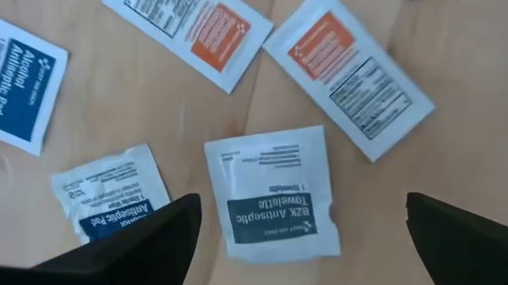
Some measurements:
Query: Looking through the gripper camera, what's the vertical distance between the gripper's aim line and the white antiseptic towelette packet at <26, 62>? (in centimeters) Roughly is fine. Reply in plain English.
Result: Just 5 cm up.
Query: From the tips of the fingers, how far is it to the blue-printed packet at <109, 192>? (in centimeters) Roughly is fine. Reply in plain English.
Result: Around 9 cm to the blue-printed packet at <109, 192>.
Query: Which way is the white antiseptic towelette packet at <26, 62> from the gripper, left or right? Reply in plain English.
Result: It's left for the white antiseptic towelette packet at <26, 62>.
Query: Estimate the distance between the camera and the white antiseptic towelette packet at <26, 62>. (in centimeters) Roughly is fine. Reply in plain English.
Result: Around 12 cm.
